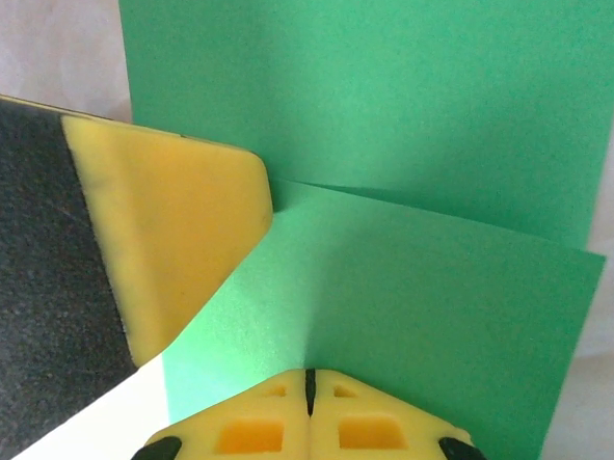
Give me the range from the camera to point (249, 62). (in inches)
3.2 inches

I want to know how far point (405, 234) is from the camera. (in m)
0.076 meters

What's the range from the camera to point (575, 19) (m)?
0.058 meters

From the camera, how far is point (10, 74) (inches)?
4.5 inches

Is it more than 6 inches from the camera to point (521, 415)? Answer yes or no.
no

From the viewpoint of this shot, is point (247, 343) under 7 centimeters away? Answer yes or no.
no

